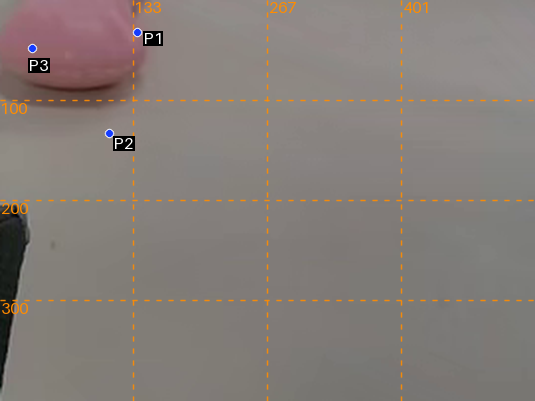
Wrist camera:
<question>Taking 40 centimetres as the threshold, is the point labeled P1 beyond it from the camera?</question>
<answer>No.</answer>
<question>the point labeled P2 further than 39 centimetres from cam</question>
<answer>No.</answer>
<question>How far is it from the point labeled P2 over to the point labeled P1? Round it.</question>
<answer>4 centimetres.</answer>
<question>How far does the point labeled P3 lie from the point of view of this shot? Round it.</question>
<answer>23 centimetres.</answer>
